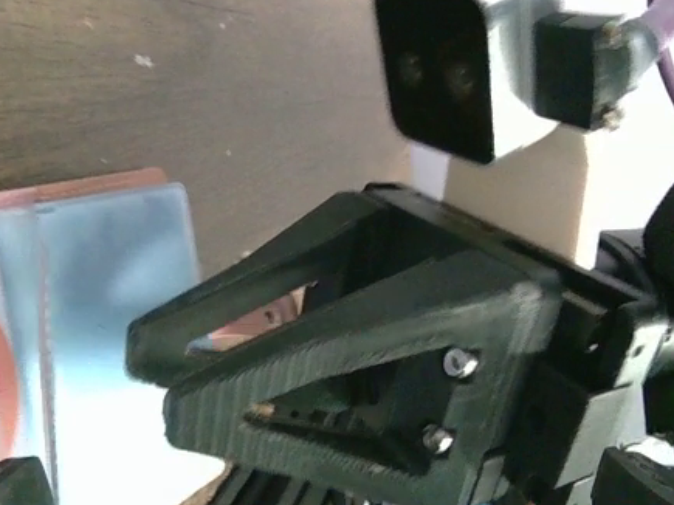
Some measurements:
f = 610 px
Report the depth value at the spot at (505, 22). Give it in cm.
About 13.0cm.
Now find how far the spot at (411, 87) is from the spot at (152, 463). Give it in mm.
About 125mm.
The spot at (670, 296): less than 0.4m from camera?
Yep.
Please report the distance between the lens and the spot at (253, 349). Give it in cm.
About 12.3cm.
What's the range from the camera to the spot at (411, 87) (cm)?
About 15.9cm.
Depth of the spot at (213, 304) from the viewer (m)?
About 0.145m.
